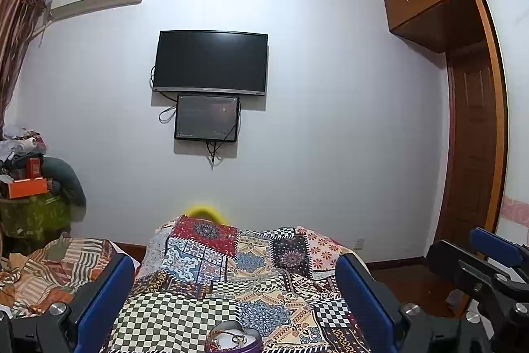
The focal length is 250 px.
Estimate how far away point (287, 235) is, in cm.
102.0
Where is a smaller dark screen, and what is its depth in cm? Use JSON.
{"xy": [206, 118], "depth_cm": 152.6}
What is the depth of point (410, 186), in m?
1.759
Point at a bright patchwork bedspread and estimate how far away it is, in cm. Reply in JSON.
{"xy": [246, 290], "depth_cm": 61.7}
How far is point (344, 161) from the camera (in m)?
1.695
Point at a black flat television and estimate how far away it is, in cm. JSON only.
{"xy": [210, 61], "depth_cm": 147.0}
